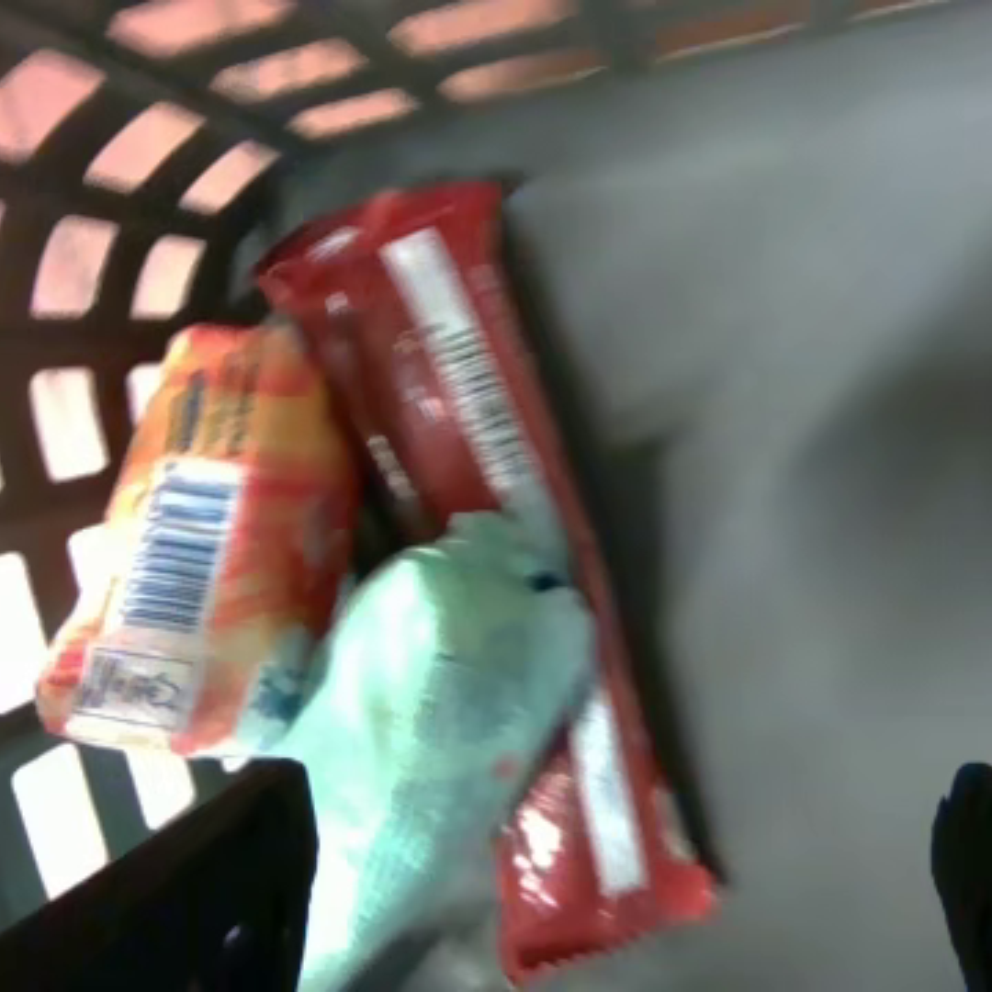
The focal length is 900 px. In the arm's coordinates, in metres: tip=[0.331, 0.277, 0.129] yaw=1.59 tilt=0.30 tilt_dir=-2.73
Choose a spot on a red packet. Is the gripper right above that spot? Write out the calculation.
Red packet: at (475, 497)
Going straight down, the gripper lands at: (666, 584)
Error right in the image ≈ -0.038 m
Error up in the image ≈ 0.019 m
Image right, in the arm's axes = (cos(yaw), sin(yaw)) = (cos(1.59), sin(1.59)) = (-0.019, 1.000)
Image up, in the arm's axes = (-sin(yaw), cos(yaw)) = (-1.000, -0.019)
Move = error right × image right + error up × image up = -0.038 × (-0.019, 1.000) + 0.019 × (-1.000, -0.019) = (-0.018, -0.038) m
Target = tip + move = (0.331, 0.277) + (-0.018, -0.038) = (0.313, 0.239) m
Distance to move = √((-0.018)² + (-0.038)²) = 0.042 m
Lined up (within 0.02 m)? 0.042 ≥ 0.02, so no
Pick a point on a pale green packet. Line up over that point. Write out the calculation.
Pale green packet: at (431, 720)
Going straight down, the gripper lands at: (666, 584)
Error right in the image ≈ -0.036 m
Error up in the image ≈ -0.012 m
Image right, in the arm's axes = (cos(yaw), sin(yaw)) = (cos(1.59), sin(1.59)) = (-0.019, 1.000)
Image up, in the arm's axes = (-sin(yaw), cos(yaw)) = (-1.000, -0.019)
Move = error right × image right + error up × image up = -0.036 × (-0.019, 1.000) + (-0.012) × (-1.000, -0.019) = (0.013, -0.036) m
Target = tip + move = (0.331, 0.277) + (0.013, -0.036) = (0.344, 0.241) m
Distance to move = √(0.013² + (-0.036)²) = 0.038 m
Lined up already (within 0.02 m)? 0.038 ≥ 0.02, so no
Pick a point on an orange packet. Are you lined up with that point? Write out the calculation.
Orange packet: at (202, 538)
Going straight down, the gripper lands at: (666, 584)
Error right in the image ≈ -0.078 m
Error up in the image ≈ 0.015 m
Image right, in the arm's axes = (cos(yaw), sin(yaw)) = (cos(1.59), sin(1.59)) = (-0.019, 1.000)
Image up, in the arm's axes = (-sin(yaw), cos(yaw)) = (-1.000, -0.019)
Move = error right × image right + error up × image up = -0.078 × (-0.019, 1.000) + 0.015 × (-1.000, -0.019) = (-0.014, -0.078) m
Target = tip + move = (0.331, 0.277) + (-0.014, -0.078) = (0.317, 0.199) m
Distance to move = √((-0.014)² + (-0.078)²) = 0.079 m
Lined up (within 0.02 m)? 0.079 ≥ 0.02, so no
